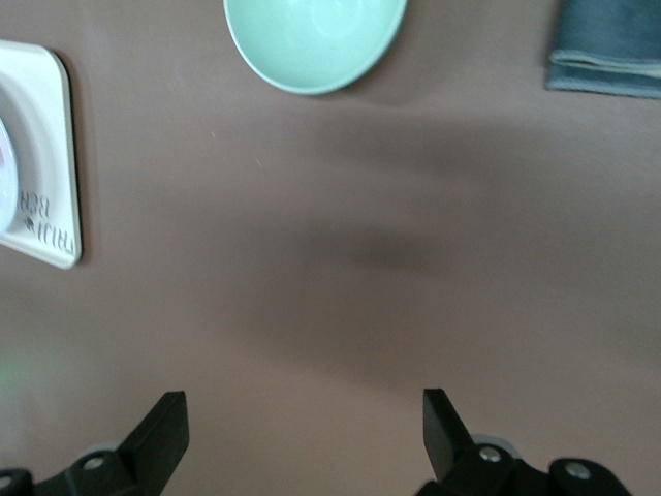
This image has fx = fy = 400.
(1) In the direction the fingers point, how far is the plate at (311, 47) ahead of the jaws?
Solution: About 0.178 metres.
(2) Please report the up or down distance, in the wrist camera image, between the gripper's pointing line and the plate at (311, 47).
Solution: Up by 0.202 metres.
